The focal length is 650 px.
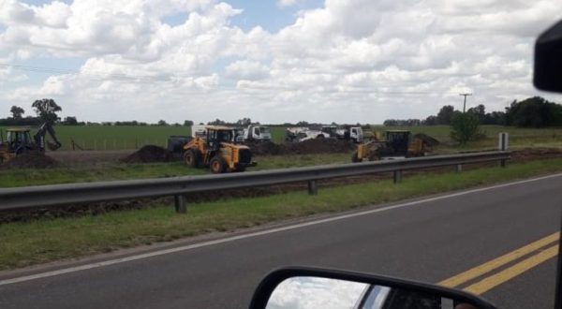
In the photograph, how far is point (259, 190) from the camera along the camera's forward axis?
65.2 ft

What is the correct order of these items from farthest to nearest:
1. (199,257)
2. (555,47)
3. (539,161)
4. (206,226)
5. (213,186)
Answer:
(539,161) → (213,186) → (206,226) → (199,257) → (555,47)

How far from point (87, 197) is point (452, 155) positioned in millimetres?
14395

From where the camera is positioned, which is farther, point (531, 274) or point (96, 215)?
point (96, 215)

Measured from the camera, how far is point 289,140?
201ft

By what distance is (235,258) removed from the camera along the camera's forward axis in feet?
27.5

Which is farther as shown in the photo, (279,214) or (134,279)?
(279,214)

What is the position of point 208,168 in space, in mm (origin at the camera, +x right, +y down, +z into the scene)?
(-3499, 655, 31531)

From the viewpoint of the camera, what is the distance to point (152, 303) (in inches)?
247

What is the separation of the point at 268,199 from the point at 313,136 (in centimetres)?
4432

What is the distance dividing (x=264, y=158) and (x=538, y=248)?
30442mm

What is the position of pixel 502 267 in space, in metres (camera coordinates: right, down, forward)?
(2.62, 1.33, 7.74)

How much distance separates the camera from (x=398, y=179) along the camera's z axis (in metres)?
19.0

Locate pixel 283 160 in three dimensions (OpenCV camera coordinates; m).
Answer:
(0.13, 0.35, 37.34)

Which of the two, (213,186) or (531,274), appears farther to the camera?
(213,186)

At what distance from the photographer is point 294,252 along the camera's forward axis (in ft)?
28.8

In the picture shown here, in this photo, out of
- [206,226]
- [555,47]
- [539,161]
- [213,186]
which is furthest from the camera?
[539,161]

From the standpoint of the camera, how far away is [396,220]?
11.7 metres

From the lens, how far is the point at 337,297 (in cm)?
224

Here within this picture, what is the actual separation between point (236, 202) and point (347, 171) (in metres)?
3.99

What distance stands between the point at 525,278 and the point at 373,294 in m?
5.75

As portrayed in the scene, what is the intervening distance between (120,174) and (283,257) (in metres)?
20.9

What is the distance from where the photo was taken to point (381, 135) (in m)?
53.4
